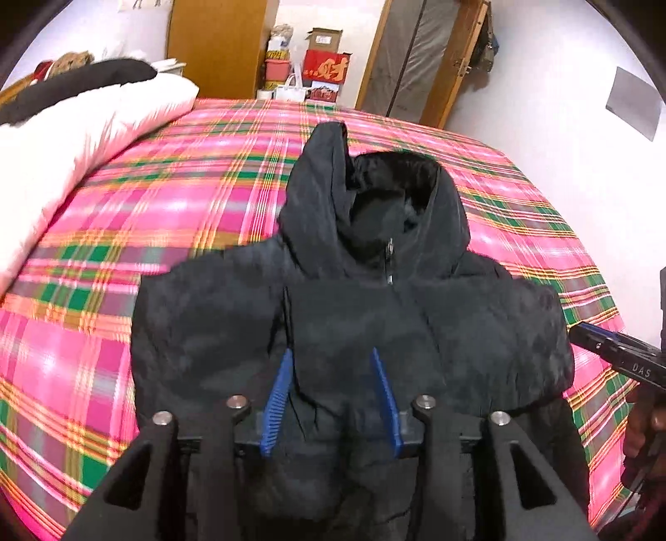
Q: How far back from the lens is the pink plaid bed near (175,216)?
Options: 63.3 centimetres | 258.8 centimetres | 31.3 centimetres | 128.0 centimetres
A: 31.3 centimetres
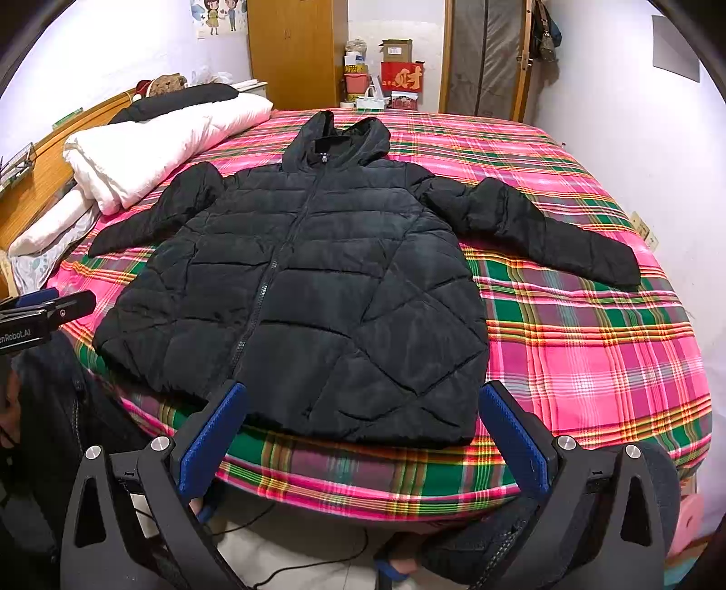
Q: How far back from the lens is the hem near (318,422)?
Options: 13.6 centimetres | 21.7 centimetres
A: 21.7 centimetres
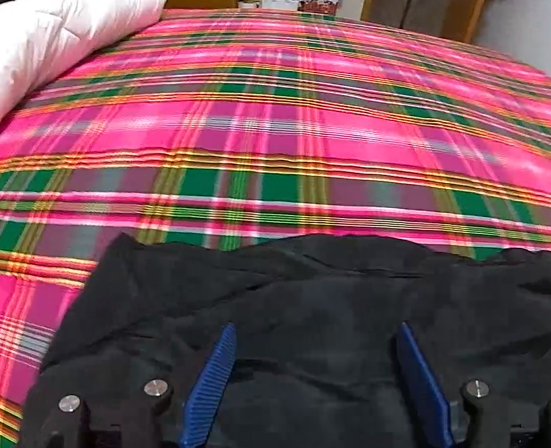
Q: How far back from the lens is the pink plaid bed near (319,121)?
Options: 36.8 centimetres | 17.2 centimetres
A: 36.8 centimetres
